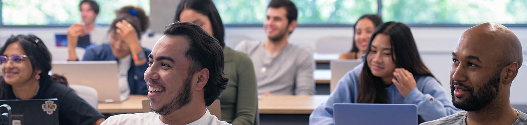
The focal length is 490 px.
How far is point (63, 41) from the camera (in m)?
5.262
